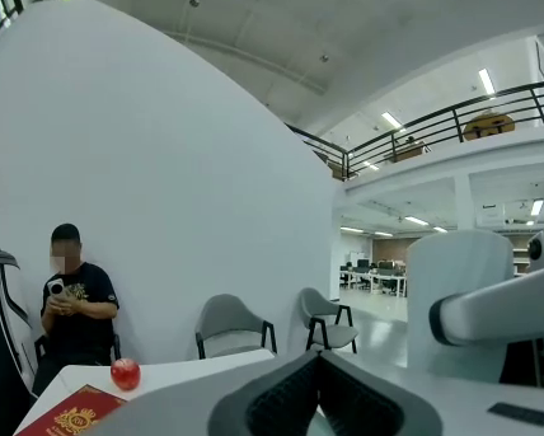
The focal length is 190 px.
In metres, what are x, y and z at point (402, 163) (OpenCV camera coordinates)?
(2.154, -1.034, 2.832)

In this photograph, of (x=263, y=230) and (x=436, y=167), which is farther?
(x=436, y=167)

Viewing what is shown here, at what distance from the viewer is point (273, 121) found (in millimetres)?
1764

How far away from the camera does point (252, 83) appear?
5.140 meters

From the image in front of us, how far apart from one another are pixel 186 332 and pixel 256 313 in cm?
53.7

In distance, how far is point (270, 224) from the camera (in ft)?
5.226

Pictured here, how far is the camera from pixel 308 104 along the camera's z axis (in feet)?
18.534

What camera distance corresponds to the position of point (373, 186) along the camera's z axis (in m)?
3.422

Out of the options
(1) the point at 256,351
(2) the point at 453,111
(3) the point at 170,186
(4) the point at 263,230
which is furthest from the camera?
(2) the point at 453,111

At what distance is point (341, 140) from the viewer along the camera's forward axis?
22.107ft

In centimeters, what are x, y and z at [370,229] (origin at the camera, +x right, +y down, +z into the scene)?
(326.9, 30.3, 589.8)

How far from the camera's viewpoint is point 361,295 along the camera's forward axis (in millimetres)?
5330

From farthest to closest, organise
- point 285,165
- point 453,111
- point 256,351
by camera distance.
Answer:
point 453,111 → point 285,165 → point 256,351

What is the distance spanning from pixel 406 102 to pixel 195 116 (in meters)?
6.063

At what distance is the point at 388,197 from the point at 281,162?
310.3 cm

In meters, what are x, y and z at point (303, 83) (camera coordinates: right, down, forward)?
(0.685, -3.730, 4.903)

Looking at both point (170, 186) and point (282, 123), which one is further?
point (282, 123)

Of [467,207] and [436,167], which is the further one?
[436,167]

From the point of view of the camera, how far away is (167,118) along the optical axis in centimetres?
135.9

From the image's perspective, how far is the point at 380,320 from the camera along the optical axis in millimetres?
3020

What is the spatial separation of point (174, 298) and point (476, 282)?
1455 mm

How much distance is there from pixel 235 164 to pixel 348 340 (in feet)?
5.360

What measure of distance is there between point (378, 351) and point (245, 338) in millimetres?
1896
